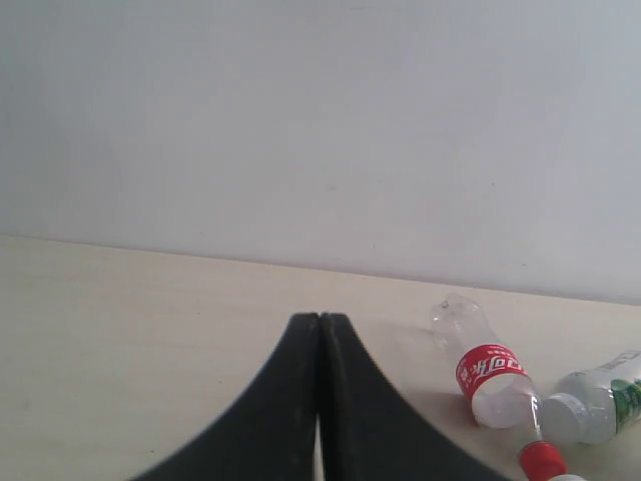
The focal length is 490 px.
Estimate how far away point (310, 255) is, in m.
0.710
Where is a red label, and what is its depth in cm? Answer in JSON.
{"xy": [488, 361], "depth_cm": 45.7}
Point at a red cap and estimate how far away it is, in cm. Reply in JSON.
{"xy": [542, 463], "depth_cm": 38.1}
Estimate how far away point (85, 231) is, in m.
0.662
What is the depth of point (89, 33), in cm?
58.3
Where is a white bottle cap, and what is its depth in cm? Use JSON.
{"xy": [564, 418], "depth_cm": 43.4}
